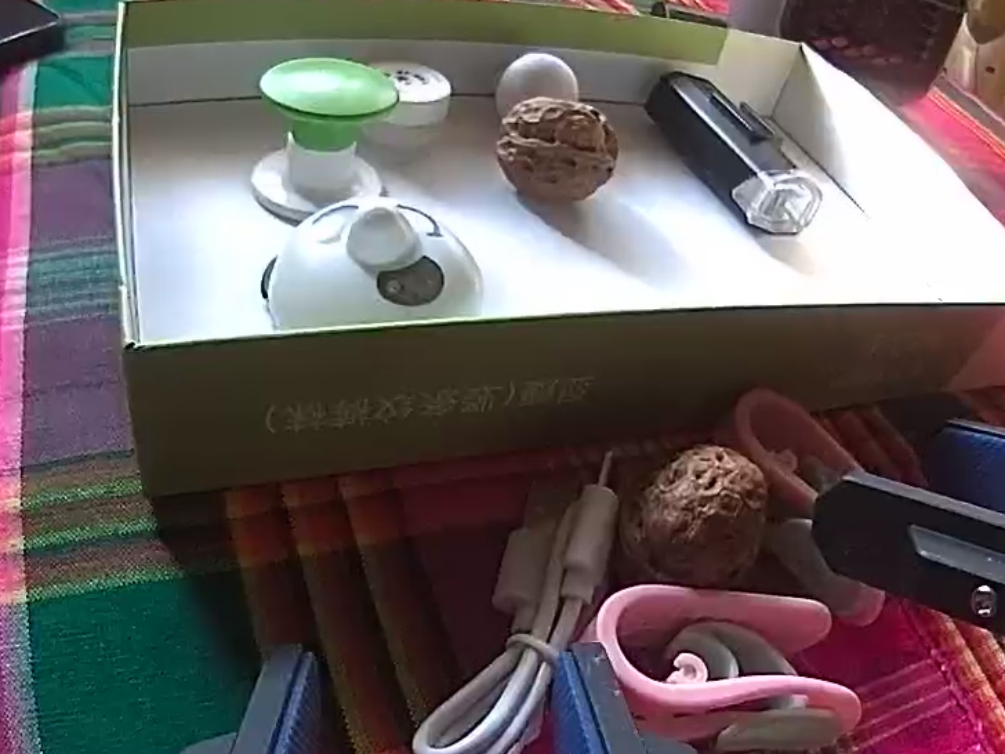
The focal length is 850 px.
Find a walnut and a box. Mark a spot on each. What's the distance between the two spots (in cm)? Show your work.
Walnut: pixel (561, 147), depth ≈ 20.6 cm
Box: pixel (830, 327), depth ≈ 16.4 cm
Gap across the image ≈ 7.2 cm
Depth gap = 20.6 − 16.4 = 4.2 cm
Straight-line distance = √(gap across the image² + depth gap²) = √(7.2² + 4.2²) = 8.3 cm
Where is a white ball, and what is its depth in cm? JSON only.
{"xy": [530, 78], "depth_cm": 23.0}
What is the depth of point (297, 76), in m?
0.188
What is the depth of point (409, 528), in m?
0.150
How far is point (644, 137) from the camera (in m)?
0.261
